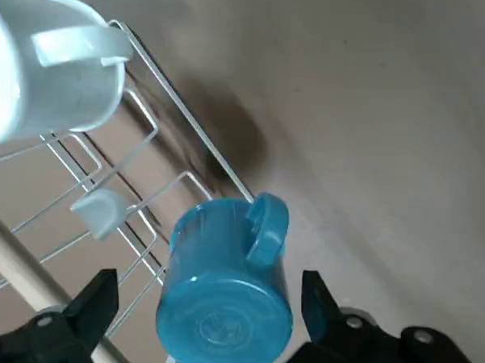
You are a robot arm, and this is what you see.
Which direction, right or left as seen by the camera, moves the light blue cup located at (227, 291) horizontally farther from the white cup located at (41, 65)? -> right
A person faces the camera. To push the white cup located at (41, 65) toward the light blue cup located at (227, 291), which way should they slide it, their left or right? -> left
